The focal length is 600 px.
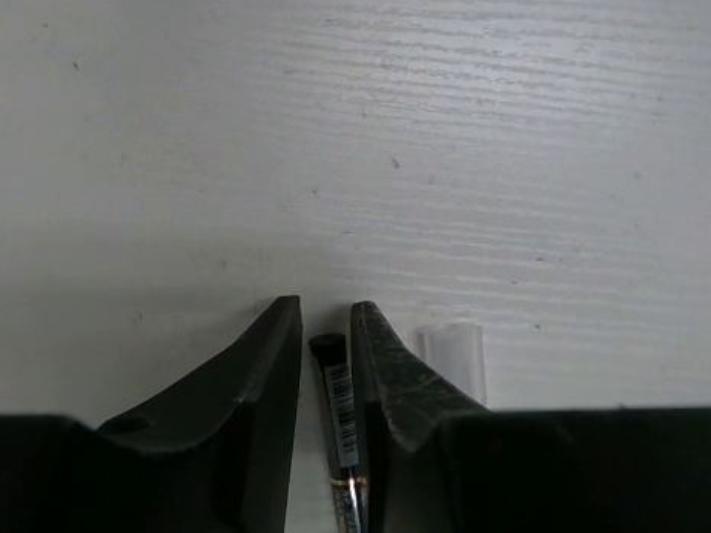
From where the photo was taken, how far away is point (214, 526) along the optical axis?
0.207 ft

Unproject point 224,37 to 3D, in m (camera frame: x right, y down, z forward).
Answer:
(-0.032, -0.055, 0.143)

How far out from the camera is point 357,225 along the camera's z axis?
0.151 m

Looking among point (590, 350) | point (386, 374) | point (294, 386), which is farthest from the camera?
point (590, 350)

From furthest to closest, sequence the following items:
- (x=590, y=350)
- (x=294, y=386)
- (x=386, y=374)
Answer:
1. (x=590, y=350)
2. (x=294, y=386)
3. (x=386, y=374)

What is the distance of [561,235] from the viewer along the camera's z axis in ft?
0.508

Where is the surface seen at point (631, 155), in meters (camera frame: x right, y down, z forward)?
(0.071, -0.028, 0.154)

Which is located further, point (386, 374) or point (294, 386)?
point (294, 386)

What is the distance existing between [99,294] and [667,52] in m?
0.156

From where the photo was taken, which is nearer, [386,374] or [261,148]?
[386,374]

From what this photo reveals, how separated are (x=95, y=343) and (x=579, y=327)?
12.4 cm

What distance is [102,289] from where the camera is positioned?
5.83 inches

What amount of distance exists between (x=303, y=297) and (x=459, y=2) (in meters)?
0.083

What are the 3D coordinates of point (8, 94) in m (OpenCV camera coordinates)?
(-0.084, -0.041, 0.141)

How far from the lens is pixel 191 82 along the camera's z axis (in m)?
0.144

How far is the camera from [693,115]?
154 mm

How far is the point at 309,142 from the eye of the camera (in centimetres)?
14.7

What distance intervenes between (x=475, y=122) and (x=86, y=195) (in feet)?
0.321

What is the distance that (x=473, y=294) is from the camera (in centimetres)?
15.5

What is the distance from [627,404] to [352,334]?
82 mm

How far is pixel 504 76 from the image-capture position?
0.489 ft

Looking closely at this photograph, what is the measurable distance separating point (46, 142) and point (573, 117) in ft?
0.429

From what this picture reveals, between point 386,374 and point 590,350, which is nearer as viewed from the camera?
point 386,374
